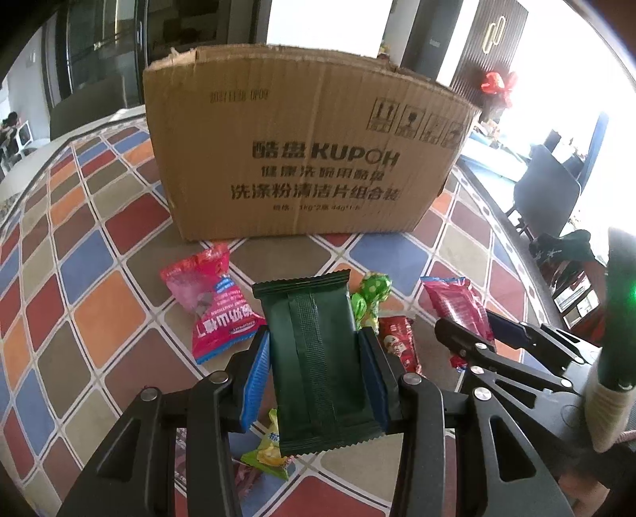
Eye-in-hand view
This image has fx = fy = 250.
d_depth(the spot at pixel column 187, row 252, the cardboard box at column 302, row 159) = 44 mm
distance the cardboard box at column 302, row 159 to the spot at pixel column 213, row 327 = 121 mm
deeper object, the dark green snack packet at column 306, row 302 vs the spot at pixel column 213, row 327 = The spot at pixel column 213, row 327
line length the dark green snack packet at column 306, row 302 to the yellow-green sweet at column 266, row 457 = 94 mm
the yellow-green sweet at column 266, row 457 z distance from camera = 107 mm
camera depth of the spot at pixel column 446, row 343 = 146 mm
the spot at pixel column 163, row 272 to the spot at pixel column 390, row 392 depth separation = 83 mm
